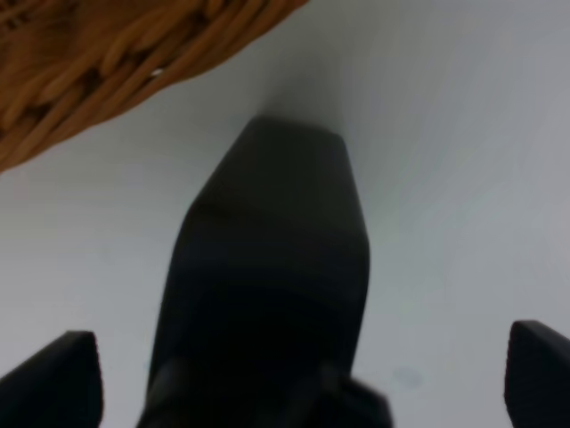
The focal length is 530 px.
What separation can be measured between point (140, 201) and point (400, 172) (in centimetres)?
10.0

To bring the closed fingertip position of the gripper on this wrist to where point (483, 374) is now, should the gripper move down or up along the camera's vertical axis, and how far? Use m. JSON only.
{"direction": "down", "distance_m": 0.036}

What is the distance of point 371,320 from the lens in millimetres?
222

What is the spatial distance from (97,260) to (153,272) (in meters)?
0.023

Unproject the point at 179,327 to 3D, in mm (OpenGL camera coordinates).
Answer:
(-19, -20, -96)

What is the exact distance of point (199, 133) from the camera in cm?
19.8

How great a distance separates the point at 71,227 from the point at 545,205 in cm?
18.2

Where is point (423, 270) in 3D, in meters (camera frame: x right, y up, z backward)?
(0.056, -0.021, -0.214)

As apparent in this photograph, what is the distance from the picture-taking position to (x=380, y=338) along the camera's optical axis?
0.736 feet

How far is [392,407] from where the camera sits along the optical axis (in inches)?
9.29

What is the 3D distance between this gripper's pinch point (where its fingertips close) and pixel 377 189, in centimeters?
9.9

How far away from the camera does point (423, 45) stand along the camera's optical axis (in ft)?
0.614

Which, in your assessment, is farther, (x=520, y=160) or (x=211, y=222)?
(x=520, y=160)

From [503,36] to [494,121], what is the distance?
29 mm

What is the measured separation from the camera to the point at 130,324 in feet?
0.739

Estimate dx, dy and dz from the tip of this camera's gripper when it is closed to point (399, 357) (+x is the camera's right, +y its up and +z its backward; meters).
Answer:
(0.044, -0.028, -0.107)

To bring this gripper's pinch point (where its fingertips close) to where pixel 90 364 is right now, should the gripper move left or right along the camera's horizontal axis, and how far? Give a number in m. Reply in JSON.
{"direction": "left", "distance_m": 0.046}

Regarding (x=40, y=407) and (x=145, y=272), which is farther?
(x=145, y=272)

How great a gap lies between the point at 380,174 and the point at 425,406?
0.106 m

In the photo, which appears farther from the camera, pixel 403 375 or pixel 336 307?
pixel 403 375

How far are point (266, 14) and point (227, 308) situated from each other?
8.2 centimetres

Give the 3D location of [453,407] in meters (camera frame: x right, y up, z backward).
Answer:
(0.074, -0.082, -0.235)

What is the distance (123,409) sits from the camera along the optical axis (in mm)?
240

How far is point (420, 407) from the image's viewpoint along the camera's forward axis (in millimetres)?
235

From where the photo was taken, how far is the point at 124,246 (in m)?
0.214
